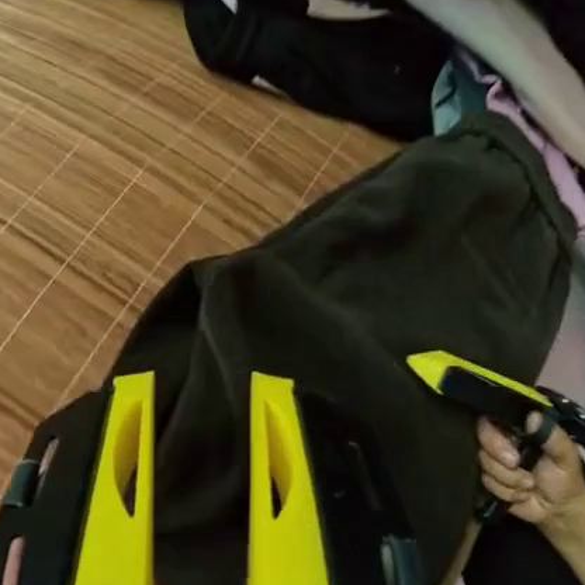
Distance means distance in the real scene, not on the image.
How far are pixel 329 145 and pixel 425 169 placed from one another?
91 mm

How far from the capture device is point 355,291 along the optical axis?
0.889 feet

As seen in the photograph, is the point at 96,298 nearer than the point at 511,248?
Yes

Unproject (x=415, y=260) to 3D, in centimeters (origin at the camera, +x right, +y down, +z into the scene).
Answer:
(9.6, -2.7, 31.1)

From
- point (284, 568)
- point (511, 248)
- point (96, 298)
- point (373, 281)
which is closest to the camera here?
point (284, 568)

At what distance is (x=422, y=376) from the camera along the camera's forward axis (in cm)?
26.9

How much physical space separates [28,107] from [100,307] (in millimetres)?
183

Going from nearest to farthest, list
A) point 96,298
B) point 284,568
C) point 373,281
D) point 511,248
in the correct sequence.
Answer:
point 284,568, point 96,298, point 373,281, point 511,248

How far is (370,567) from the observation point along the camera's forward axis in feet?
0.211

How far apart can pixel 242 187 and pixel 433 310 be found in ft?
0.561

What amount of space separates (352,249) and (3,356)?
0.237 m

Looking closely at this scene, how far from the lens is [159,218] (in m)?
0.265

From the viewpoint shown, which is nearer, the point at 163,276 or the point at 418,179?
the point at 163,276

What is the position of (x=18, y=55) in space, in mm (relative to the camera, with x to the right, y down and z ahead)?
(-218, -227, 270)

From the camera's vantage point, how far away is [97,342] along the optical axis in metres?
0.216

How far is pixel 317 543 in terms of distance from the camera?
0.222 feet

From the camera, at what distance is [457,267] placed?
1.088 ft

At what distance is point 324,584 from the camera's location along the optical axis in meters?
0.060

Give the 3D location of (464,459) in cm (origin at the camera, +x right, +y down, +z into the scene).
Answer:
(13.7, 11.7, 27.5)

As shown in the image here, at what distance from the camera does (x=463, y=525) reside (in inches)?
10.24

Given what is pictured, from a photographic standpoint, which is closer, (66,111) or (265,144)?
(66,111)

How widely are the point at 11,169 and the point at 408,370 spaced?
1.018 ft

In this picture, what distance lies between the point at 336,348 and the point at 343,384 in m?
0.023
